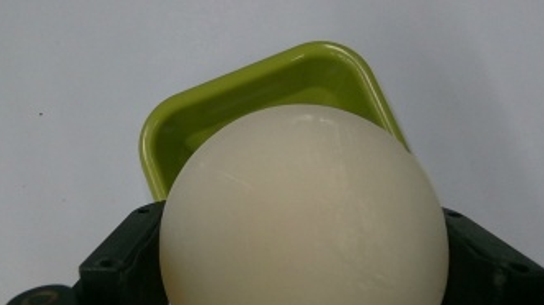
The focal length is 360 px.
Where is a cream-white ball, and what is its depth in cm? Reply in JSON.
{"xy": [304, 251], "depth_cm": 6.8}
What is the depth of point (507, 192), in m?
0.16
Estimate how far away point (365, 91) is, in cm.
13.1
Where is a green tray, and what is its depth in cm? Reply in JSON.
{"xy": [314, 74], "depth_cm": 14.3}
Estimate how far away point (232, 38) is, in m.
0.18
